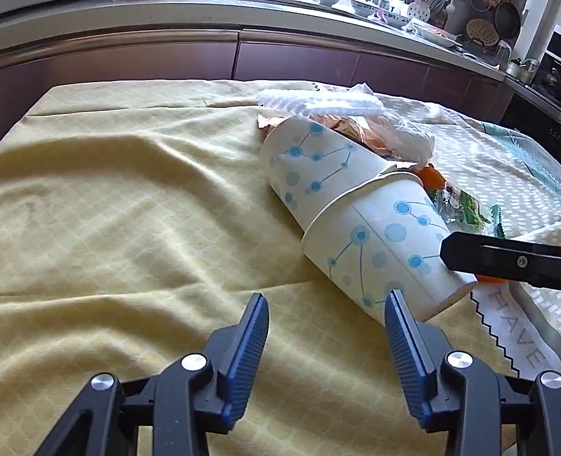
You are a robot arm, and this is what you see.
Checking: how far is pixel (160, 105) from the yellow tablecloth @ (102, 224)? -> 18.2 cm
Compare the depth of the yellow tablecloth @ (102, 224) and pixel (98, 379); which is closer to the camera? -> Pixel (98, 379)
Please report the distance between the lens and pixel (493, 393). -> 5.8 cm
